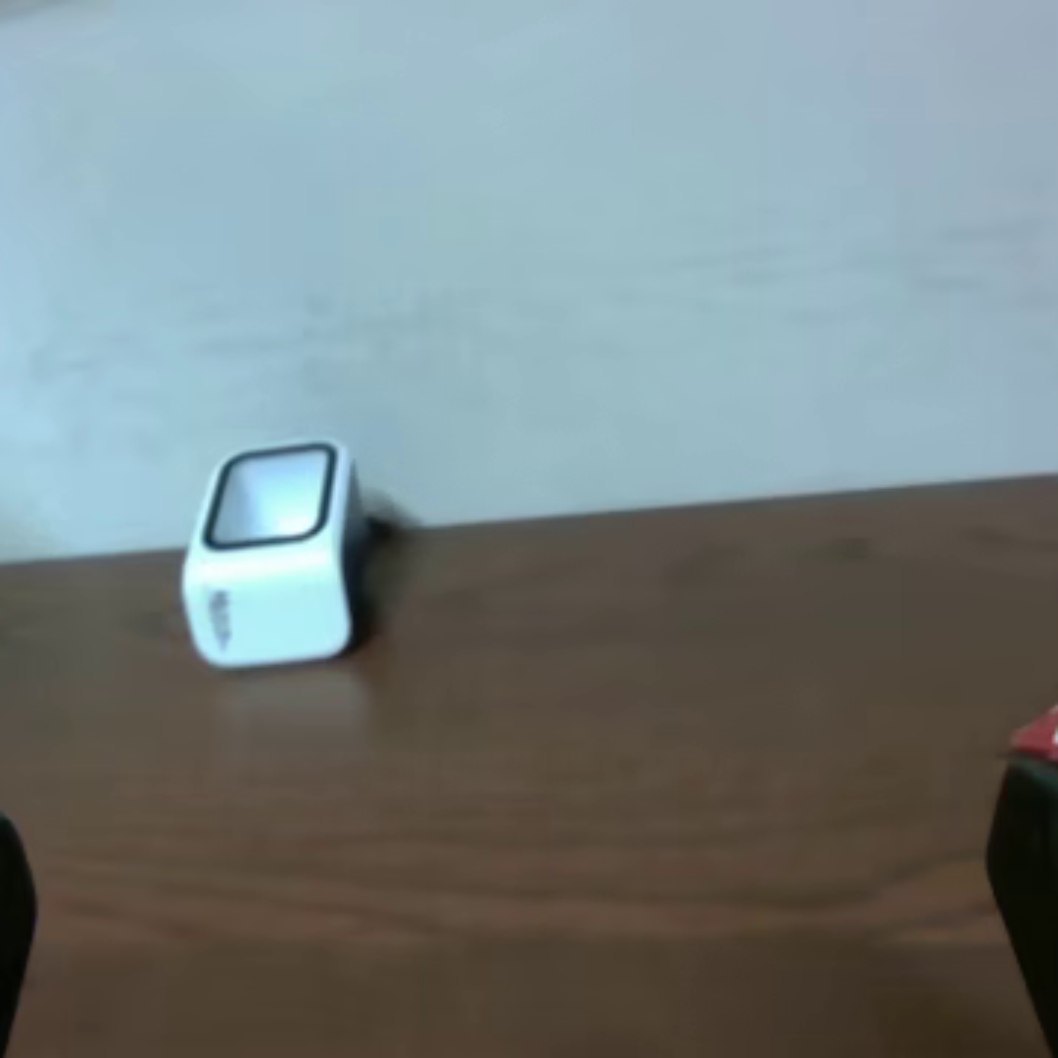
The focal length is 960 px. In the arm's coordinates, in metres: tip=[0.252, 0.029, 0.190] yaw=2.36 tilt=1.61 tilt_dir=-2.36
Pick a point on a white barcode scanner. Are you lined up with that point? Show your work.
White barcode scanner: at (271, 553)
Spot straight below the gripper: below the picture
Error right in the picture ≈ -0.132 m
Error up in the picture ≈ 0.380 m
Picture right, in the arm's axes = (cos(yaw), sin(yaw)) = (cos(2.36), sin(2.36)) = (-0.710, 0.704)
Picture up, in the arm's axes = (-sin(yaw), cos(yaw)) = (-0.704, -0.710)
Move = error right * picture right + error up * picture up = -0.132 * (-0.710, 0.704) + 0.380 * (-0.704, -0.710) = (-0.174, -0.363) m
Goal = tip + move = (0.252, 0.029) + (-0.174, -0.363) = (0.078, -0.334) m
Length of the move = sqrt((-0.174)^2 + (-0.363)^2) = 0.403 m
Lined up (within 0.02 m)? 0.403 >= 0.02, so no
